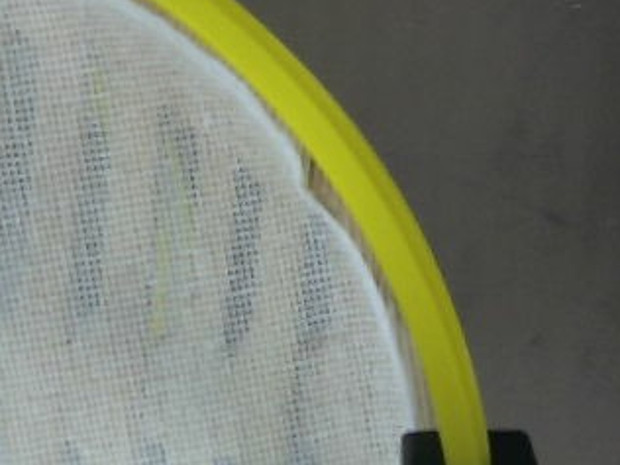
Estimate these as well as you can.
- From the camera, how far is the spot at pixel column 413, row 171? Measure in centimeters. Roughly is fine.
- 34 centimeters
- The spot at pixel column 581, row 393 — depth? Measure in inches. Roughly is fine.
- 14 inches
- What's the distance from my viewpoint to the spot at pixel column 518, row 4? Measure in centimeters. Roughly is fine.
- 33 centimeters
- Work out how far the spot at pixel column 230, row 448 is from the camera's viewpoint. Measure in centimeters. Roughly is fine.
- 17 centimeters
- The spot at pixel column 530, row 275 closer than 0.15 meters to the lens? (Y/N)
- N
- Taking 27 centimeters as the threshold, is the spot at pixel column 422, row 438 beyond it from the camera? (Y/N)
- N
